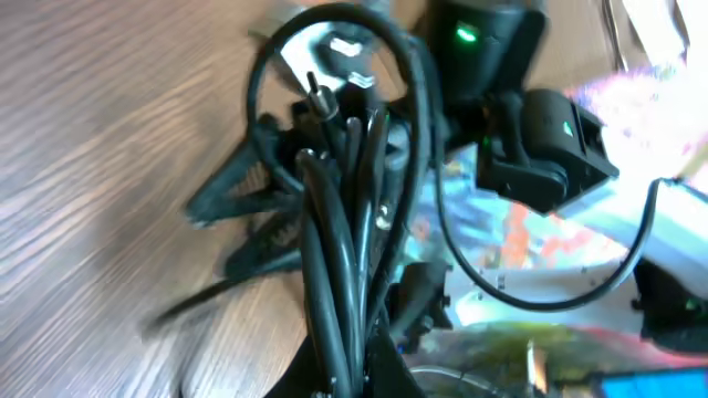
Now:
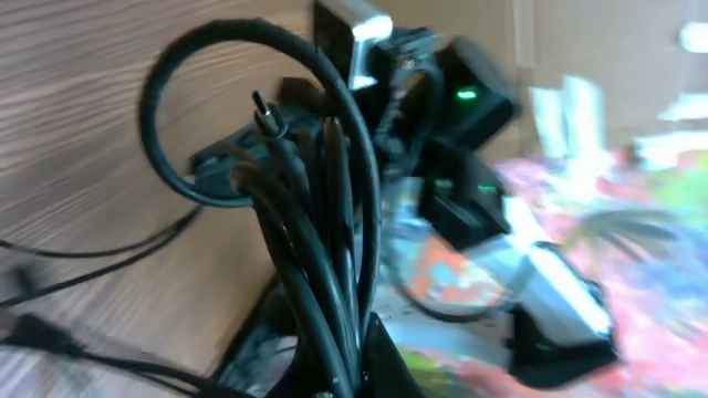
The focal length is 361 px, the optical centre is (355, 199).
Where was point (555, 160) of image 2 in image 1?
[666, 64]
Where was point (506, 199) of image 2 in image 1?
[602, 133]
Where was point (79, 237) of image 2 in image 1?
[155, 271]
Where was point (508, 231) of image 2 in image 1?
[613, 174]
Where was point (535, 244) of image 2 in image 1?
[656, 183]
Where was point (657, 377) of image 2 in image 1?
out of view
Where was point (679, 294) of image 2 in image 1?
out of view
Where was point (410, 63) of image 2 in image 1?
moved
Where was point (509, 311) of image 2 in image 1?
[635, 267]
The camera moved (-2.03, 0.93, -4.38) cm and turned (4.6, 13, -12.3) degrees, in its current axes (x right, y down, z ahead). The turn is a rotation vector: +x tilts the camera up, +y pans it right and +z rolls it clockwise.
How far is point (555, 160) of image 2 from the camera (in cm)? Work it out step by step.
Same point in image 1: (666, 64)
Lens distortion: small
With the camera's turn undone = (666, 64) rotated by (-4.6, -13, 12.3) degrees = (556, 163)
Parallax in y = 163 - 160 = 3 px, too small to triangulate
Estimated depth ~ 88.0 cm
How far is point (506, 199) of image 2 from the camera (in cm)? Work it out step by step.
Same point in image 1: (602, 133)
Lens distortion: small
With the camera's turn undone = (602, 133) rotated by (-4.6, -13, 12.3) degrees = (500, 208)
Parallax in y = 208 - 199 = 9 px, too small to triangulate
Estimated depth ~ 32.4 cm
